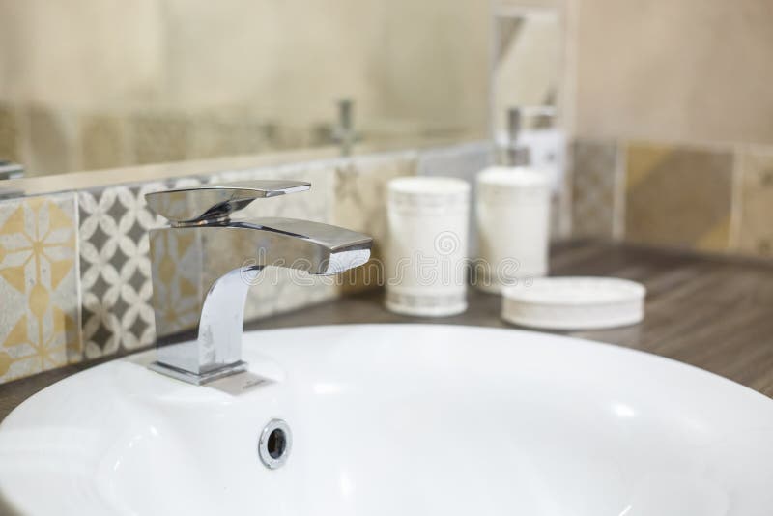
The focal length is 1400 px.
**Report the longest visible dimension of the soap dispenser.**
Roughly 7 in

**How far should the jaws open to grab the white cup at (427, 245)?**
Roughly 3 in

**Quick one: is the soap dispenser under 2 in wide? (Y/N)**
N

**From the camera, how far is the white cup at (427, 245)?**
Roughly 47 in

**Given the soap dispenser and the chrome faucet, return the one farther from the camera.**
The soap dispenser

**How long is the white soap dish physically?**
Roughly 5 in

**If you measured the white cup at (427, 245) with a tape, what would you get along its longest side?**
Roughly 5 in

